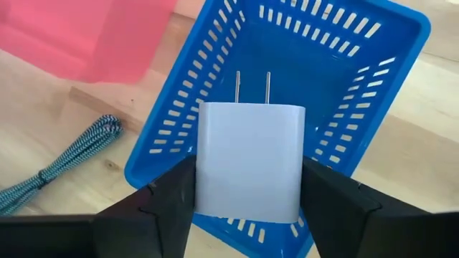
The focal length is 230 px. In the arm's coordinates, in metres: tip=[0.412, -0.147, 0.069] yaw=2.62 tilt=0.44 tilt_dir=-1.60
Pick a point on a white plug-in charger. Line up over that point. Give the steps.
White plug-in charger: at (251, 133)
Spot straight below the gripper: (250, 166)
Error right in the picture ≈ 0.004 m
Error up in the picture ≈ 0.016 m
Picture right, in the arm's axes = (cos(yaw), sin(yaw)) = (cos(2.62), sin(2.62)) = (-0.867, 0.498)
Picture up, in the arm's axes = (-sin(yaw), cos(yaw)) = (-0.498, -0.867)
Move = error right * picture right + error up * picture up = 0.004 * (-0.867, 0.498) + 0.016 * (-0.498, -0.867) = (-0.011, -0.012) m
Goal = tip + move = (0.412, -0.147) + (-0.011, -0.012) = (0.401, -0.159) m
Length of the move = sqrt((-0.011)^2 + (-0.012)^2) = 0.016 m
Lined up before moving (within 0.02 m)? 0.016 < 0.02, so yes
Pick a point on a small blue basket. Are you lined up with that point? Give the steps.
Small blue basket: at (337, 47)
Spot straight below the gripper: (250, 166)
Error right in the picture ≈ 0.053 m
Error up in the picture ≈ 0.077 m
Picture right, in the arm's axes = (cos(yaw), sin(yaw)) = (cos(2.62), sin(2.62)) = (-0.867, 0.498)
Picture up, in the arm's axes = (-sin(yaw), cos(yaw)) = (-0.498, -0.867)
Move = error right * picture right + error up * picture up = 0.053 * (-0.867, 0.498) + 0.077 * (-0.498, -0.867) = (-0.084, -0.040) m
Goal = tip + move = (0.412, -0.147) + (-0.084, -0.040) = (0.328, -0.187) m
Length of the move = sqrt((-0.084)^2 + (-0.040)^2) = 0.093 m
Lined up (within 0.02 m)? 0.093 >= 0.02, so no
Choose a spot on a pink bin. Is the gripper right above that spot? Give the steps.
Pink bin: at (88, 39)
Spot straight below the gripper: (250, 166)
Error right in the picture ≈ -0.154 m
Error up in the picture ≈ 0.099 m
Picture right, in the arm's axes = (cos(yaw), sin(yaw)) = (cos(2.62), sin(2.62)) = (-0.867, 0.498)
Picture up, in the arm's axes = (-sin(yaw), cos(yaw)) = (-0.498, -0.867)
Move = error right * picture right + error up * picture up = -0.154 * (-0.867, 0.498) + 0.099 * (-0.498, -0.867) = (0.084, -0.163) m
Goal = tip + move = (0.412, -0.147) + (0.084, -0.163) = (0.496, -0.310) m
Length of the move = sqrt(0.084^2 + (-0.163)^2) = 0.183 m
Lined up (within 0.02 m)? 0.183 >= 0.02, so no
